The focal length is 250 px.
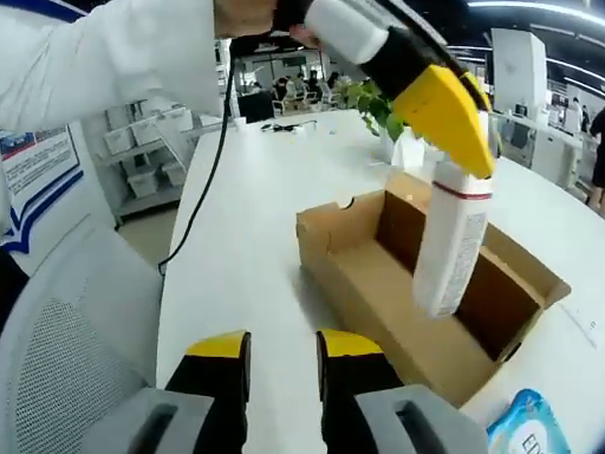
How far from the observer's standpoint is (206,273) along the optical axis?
1.233 feet

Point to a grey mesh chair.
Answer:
[56,381]

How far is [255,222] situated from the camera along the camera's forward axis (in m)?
0.494

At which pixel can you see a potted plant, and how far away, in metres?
[381, 109], 0.589 metres

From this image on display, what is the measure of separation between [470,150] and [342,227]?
0.291 metres

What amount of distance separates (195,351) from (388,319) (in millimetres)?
251

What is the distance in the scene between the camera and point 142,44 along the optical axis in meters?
0.115

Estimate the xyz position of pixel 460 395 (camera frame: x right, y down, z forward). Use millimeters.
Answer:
(168, 173, 174)

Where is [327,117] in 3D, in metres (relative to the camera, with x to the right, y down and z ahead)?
(0.174, -0.704, 1.499)

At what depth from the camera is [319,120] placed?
4.729 feet

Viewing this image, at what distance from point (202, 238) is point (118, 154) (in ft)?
7.262

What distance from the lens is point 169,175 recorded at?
2.261m

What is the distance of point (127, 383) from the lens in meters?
0.198

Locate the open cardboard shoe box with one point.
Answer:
(375, 280)

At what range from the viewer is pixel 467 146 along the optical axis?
78mm

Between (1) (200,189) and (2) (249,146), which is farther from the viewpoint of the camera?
(2) (249,146)

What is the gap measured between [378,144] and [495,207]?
538mm

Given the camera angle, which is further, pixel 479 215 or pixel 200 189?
pixel 200 189

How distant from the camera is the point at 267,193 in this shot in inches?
23.83

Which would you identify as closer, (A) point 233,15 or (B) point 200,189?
(A) point 233,15
